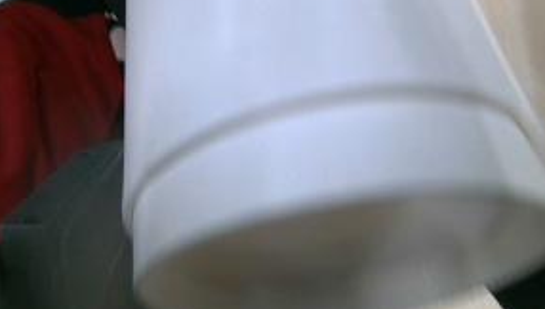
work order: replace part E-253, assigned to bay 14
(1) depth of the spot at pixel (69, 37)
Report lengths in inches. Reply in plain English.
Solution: Estimated at 12in.
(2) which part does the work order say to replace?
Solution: part E-253
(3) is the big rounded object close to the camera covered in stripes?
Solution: no, it's plain, with just a ridge running around it.
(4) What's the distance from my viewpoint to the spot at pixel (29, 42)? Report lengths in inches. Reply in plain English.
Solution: It's 11in away.
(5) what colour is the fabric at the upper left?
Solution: it's red.
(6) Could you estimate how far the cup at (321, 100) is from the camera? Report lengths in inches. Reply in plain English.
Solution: Looks like 2in.
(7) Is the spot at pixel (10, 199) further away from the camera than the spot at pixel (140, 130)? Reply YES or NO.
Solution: YES
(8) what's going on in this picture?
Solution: a blurry close-up of a smooth, rounded object that looks like a cup or container fills most of the view, with some fabric and a dark boxy thing off to the left.
